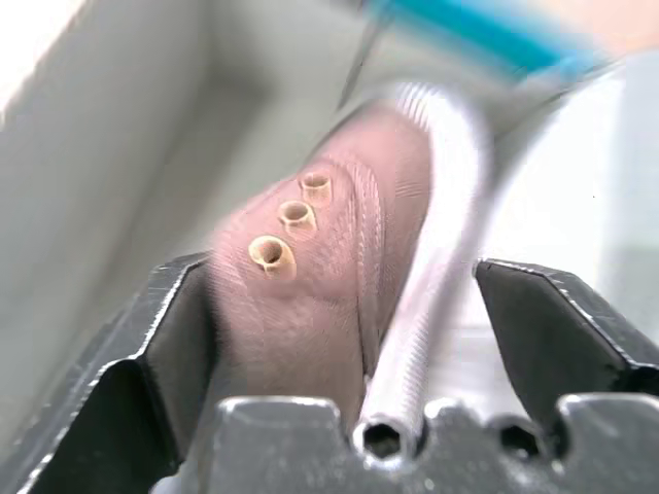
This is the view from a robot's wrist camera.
Q1. Range to the spot at x=394, y=321?
1) 17.4 cm
2) 9.7 cm
3) 31.2 cm
4) 55.8 cm
A1. 2

Q2. the greyish-tan shoe at pixel x=309, y=268 further from lens than the spot at x=625, y=378
1) No
2) Yes
A2. 2

Q3. How far back from the lens is the spot at x=411, y=275?
1) 3.3 cm
2) 4.8 cm
3) 7.0 cm
4) 10.1 cm
A3. 4

Q4. the spot at x=410, y=101 vs the spot at x=580, y=340, which is further away
1) the spot at x=580, y=340
2) the spot at x=410, y=101
A4. 2

Q5. How far from the camera would you say the spot at x=169, y=467 is?
1) 1.5 cm
2) 2.5 cm
3) 4.1 cm
4) 6.8 cm
A5. 4

Q6. The spot at x=304, y=320: more than 5 cm from the lens or not?
1) Yes
2) No
A6. 1

Q7. From the greyish-tan shoe at pixel x=309, y=268, how far is the spot at x=169, y=467?
1) 7.2 cm
2) 4.3 cm
3) 2.5 cm
4) 12.0 cm
A7. 2

